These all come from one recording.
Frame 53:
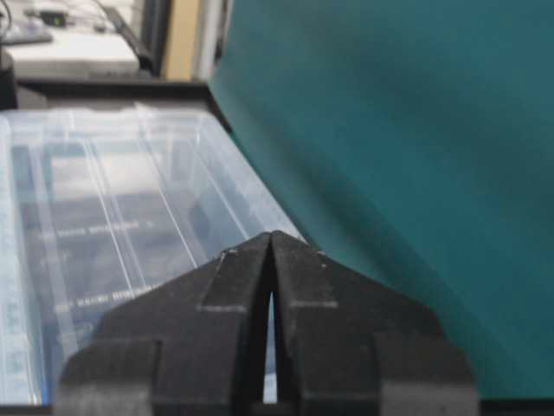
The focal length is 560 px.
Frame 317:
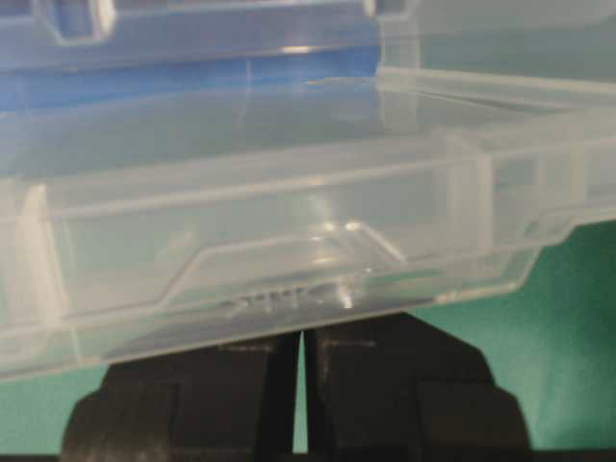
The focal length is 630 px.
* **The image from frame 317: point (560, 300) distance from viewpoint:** 29.6 centimetres
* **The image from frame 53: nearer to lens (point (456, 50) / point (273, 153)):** point (456, 50)
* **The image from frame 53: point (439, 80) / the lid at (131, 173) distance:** 28.6 centimetres
